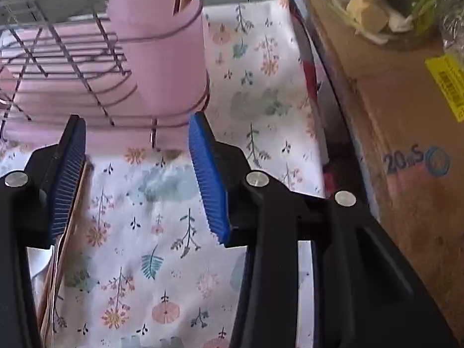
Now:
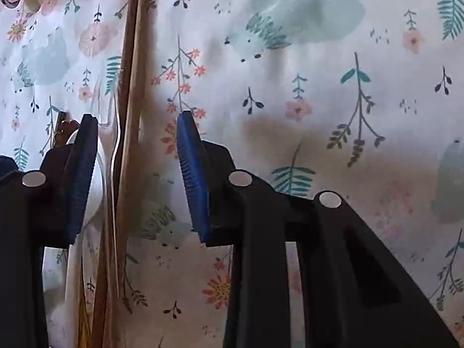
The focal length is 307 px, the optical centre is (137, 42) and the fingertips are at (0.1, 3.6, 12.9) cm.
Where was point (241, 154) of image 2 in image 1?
[126, 247]
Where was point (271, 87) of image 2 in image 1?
[145, 218]
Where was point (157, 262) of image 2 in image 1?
[75, 300]
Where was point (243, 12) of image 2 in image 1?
[138, 181]
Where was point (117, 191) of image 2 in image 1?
[59, 258]
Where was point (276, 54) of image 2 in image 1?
[150, 204]
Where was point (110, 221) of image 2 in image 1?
[52, 274]
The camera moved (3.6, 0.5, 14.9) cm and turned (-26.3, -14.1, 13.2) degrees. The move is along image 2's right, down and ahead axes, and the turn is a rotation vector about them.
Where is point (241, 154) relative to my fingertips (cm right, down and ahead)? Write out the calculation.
In image 1: (126, 247)
Lens distortion: too large to triangulate
Depth by eye ≈ 12.3 cm
Right of the camera ≈ 4.6 cm
Down from the camera ≈ 4.9 cm
From the fingertips = (right, down, depth) − fingertips = (4.6, 4.9, 12.3) − (0.1, 3.6, 12.9) = (4.5, 1.3, -0.6) cm
If I closed now, would that point be between the fingertips? maybe
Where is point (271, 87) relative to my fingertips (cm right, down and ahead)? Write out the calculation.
In image 1: (145, 218)
Lens distortion: too large to triangulate
Depth by eye ≈ 12.2 cm
Right of the camera ≈ 5.8 cm
Down from the camera ≈ 1.9 cm
From the fingertips = (right, down, depth) − fingertips = (5.8, 1.9, 12.2) − (0.1, 3.6, 12.9) = (5.7, -1.7, -0.7) cm
If I closed now, would that point be between the fingertips? no
